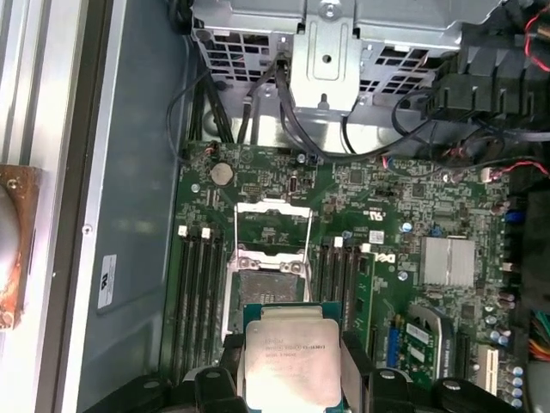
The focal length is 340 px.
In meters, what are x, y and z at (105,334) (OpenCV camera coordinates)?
(-0.100, 0.074, 0.202)

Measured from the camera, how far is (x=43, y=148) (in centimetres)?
33.7

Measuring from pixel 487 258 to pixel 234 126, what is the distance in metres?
0.267

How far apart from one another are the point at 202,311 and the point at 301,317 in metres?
0.172

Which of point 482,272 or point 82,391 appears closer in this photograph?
point 82,391

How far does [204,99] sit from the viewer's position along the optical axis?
33.7 centimetres

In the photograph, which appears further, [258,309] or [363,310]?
[363,310]

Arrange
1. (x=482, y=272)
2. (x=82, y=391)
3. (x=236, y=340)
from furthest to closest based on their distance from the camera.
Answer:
(x=482, y=272)
(x=82, y=391)
(x=236, y=340)

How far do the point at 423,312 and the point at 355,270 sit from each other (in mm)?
65

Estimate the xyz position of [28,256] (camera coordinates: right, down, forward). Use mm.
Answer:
(-236, 45, 325)

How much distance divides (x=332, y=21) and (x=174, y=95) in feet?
0.459

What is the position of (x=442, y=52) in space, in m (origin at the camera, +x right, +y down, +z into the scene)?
(0.124, -0.115, 0.247)

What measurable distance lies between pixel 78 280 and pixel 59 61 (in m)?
0.285

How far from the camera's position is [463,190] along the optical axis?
1.027ft

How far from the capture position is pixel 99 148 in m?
0.164

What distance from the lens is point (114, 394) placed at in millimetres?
97

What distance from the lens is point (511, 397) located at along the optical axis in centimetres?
30.0

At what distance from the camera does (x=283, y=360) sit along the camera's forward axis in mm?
150

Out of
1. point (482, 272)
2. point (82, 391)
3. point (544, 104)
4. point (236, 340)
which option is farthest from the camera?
point (482, 272)

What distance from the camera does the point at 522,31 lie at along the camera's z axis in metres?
0.237

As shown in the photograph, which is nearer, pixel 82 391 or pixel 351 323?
pixel 82 391

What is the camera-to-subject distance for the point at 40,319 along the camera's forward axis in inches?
12.80

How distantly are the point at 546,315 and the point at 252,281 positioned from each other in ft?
0.796
